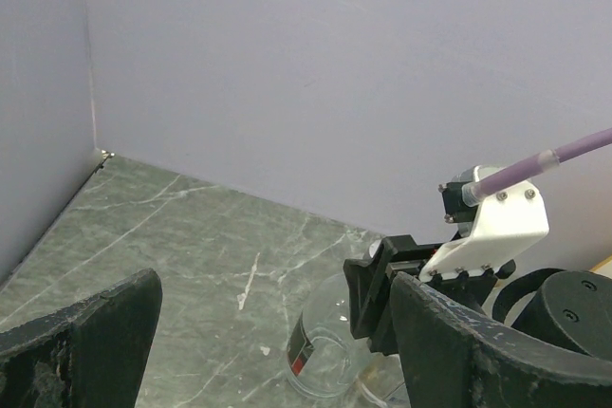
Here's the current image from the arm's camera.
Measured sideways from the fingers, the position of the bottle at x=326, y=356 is 42 mm to the right.
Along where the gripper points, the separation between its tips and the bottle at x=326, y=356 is 86 mm.
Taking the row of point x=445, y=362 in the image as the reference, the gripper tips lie above it.
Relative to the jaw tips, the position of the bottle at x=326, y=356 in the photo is lower.
